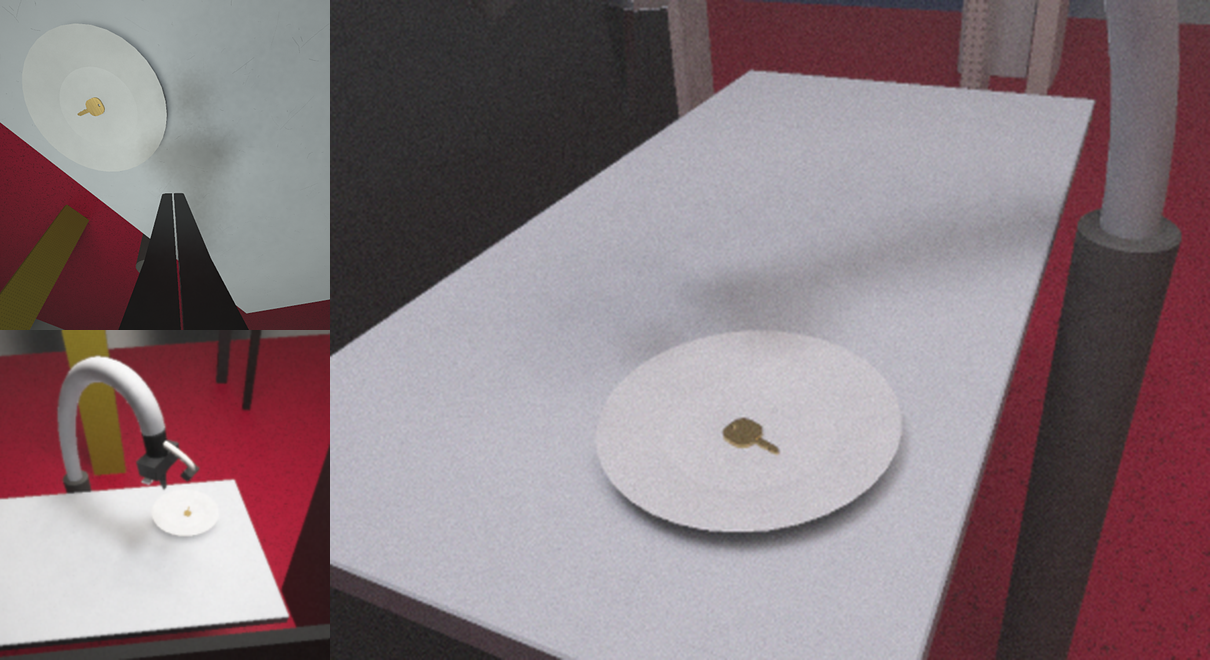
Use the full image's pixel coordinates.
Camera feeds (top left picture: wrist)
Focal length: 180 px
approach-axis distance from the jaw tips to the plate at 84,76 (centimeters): 20.7
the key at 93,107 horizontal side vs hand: left
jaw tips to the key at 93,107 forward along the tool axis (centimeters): 20.1
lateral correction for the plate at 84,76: left
